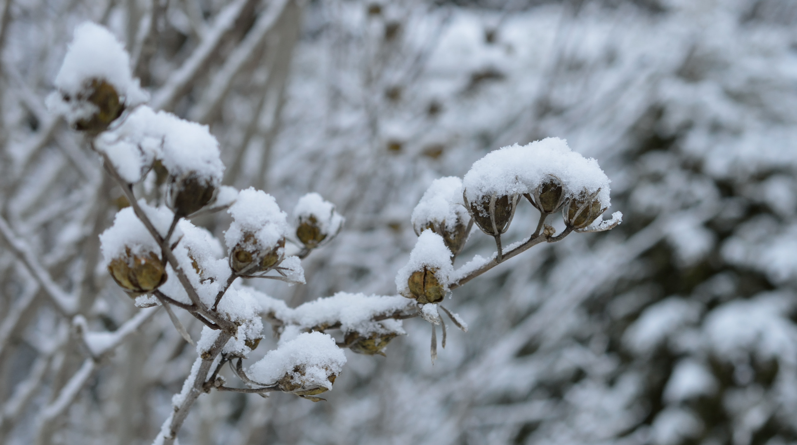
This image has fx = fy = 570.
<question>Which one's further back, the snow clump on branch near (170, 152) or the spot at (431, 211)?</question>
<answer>The spot at (431, 211), by depth.</answer>
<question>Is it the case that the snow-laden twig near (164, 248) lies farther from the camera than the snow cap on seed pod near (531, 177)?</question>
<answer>Nope.</answer>
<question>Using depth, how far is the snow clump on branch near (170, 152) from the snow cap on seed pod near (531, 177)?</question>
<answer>Looks like 12.8cm.</answer>
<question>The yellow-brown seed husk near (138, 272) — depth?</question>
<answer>Maybe 18.3cm.</answer>
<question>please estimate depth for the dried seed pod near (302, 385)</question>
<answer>Somewhere near 21.7cm.</answer>
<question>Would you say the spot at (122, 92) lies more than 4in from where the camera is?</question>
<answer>Yep.</answer>
